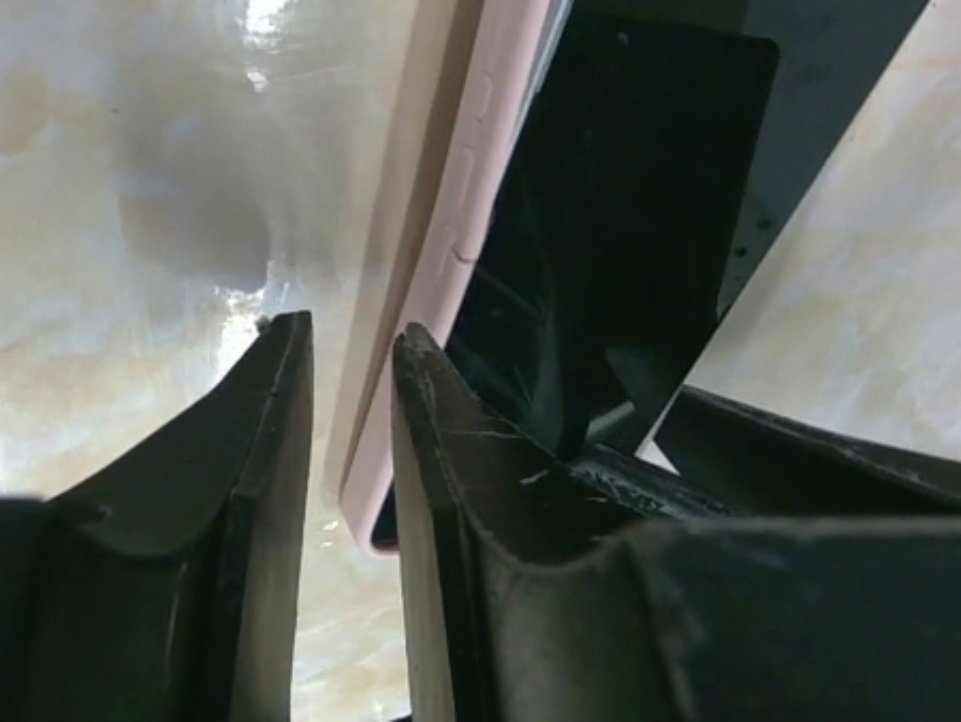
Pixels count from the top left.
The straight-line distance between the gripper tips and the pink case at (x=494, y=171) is 37 mm.
